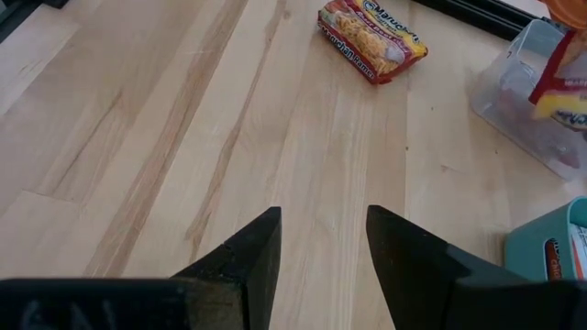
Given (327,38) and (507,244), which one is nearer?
(507,244)

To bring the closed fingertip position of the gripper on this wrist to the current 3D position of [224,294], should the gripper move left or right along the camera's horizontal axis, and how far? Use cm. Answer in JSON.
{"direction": "left", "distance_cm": 2.2}

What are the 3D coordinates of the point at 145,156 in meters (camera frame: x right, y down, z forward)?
(-0.131, -0.009, 0.259)

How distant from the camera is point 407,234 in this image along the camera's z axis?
0.080m

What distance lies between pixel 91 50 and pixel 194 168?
161 millimetres

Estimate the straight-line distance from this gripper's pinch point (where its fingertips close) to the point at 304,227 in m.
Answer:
0.165

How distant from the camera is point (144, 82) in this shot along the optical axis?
29.0 centimetres

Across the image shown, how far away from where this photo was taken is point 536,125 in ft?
1.236

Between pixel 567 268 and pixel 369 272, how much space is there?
0.517ft

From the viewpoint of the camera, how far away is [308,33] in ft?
1.258

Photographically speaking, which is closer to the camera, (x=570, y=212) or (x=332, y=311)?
(x=332, y=311)

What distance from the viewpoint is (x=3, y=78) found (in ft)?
0.838

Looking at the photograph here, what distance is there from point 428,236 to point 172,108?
0.269m

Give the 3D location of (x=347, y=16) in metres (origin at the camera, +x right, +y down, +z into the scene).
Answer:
(0.065, -0.187, 0.366)

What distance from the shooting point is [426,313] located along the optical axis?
0.221 feet

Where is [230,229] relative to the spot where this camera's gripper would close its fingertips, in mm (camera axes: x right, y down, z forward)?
(-65, 35, 143)

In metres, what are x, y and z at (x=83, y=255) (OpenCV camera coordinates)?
(-0.155, 0.065, 0.216)

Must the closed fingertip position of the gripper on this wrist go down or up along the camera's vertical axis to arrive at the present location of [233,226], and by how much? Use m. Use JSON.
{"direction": "down", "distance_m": 0.033}

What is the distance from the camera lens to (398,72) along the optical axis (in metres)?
0.380

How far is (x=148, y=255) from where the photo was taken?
0.227 metres

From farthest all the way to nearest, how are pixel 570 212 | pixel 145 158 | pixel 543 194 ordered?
1. pixel 543 194
2. pixel 570 212
3. pixel 145 158

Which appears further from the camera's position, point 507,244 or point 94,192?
point 507,244

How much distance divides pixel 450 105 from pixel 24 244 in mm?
464

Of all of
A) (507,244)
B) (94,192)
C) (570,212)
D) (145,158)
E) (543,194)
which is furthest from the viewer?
(543,194)

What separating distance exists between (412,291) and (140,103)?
11.24 inches

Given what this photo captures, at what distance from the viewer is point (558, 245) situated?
25.3 cm

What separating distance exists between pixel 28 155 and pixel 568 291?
0.316 metres
